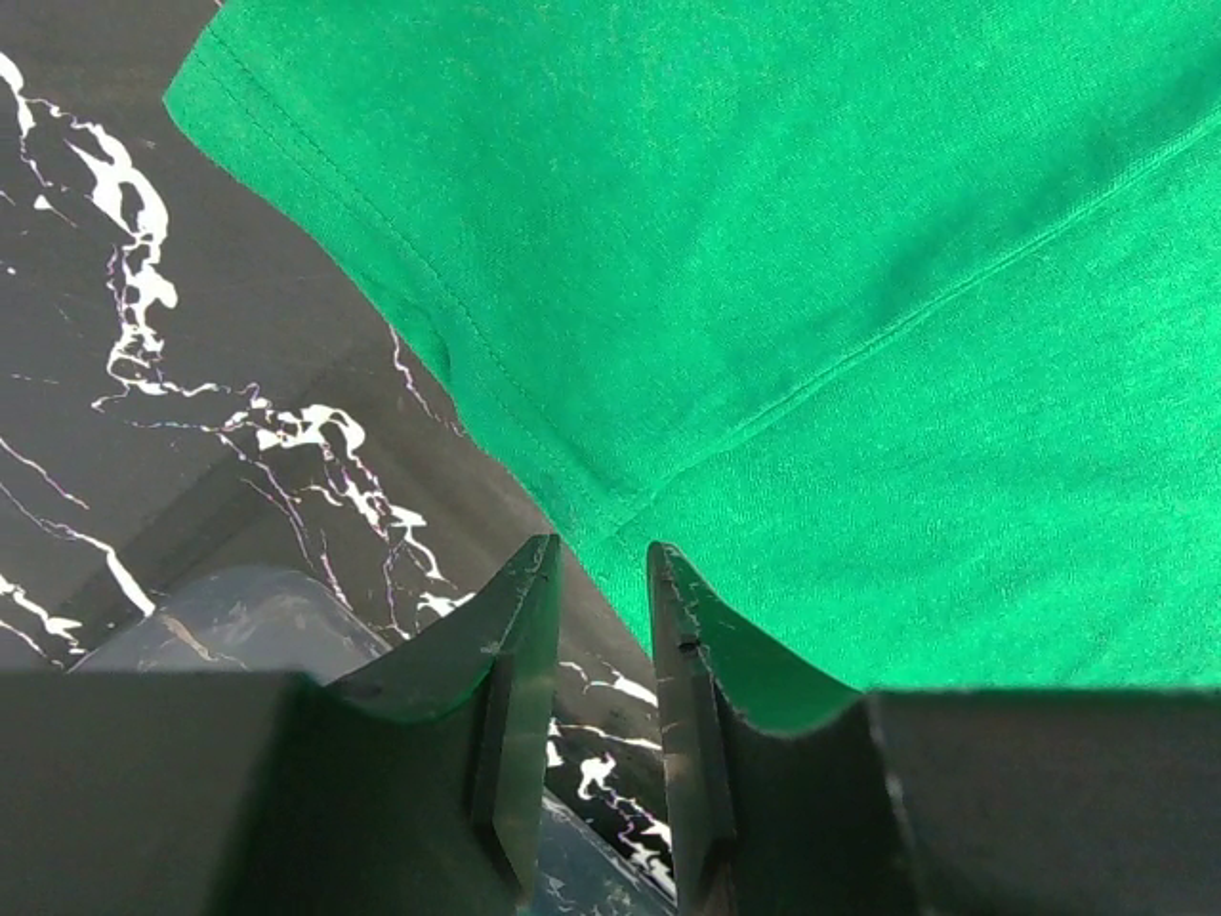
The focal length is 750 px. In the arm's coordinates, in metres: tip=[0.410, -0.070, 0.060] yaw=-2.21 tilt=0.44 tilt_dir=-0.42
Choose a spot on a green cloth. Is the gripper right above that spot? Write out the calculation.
Green cloth: at (828, 294)
Going straight down, the gripper lands at: (625, 465)
Offset right in the image ≈ 0.045 m
Offset up in the image ≈ 0.045 m
Image right, in the arm's axes = (cos(yaw), sin(yaw)) = (cos(-2.21), sin(-2.21)) = (-0.597, -0.803)
Image up, in the arm's axes = (-sin(yaw), cos(yaw)) = (0.803, -0.597)
Move = offset right × image right + offset up × image up = 0.045 × (-0.597, -0.803) + 0.045 × (0.803, -0.597) = (0.009, -0.063) m
New position = tip + move = (0.410, -0.070) + (0.009, -0.063) = (0.419, -0.133) m
Length of the move = √(0.009² + (-0.063)²) = 0.064 m
Lined up (within 0.02 m)? 0.064 ≥ 0.02, so no
